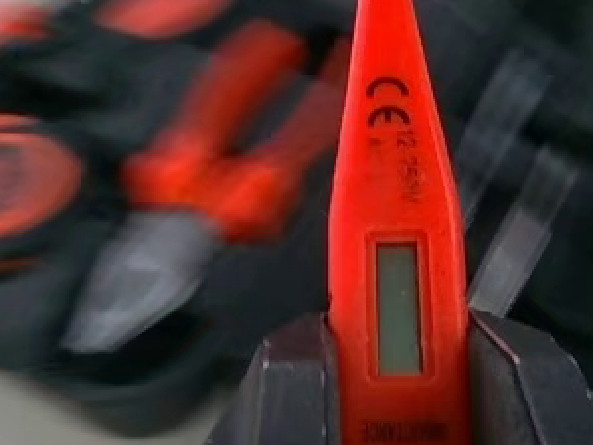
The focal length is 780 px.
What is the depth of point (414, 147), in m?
0.099
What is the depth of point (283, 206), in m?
0.223
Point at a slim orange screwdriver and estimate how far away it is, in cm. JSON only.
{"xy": [396, 266], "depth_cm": 9.3}
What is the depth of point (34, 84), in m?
0.259
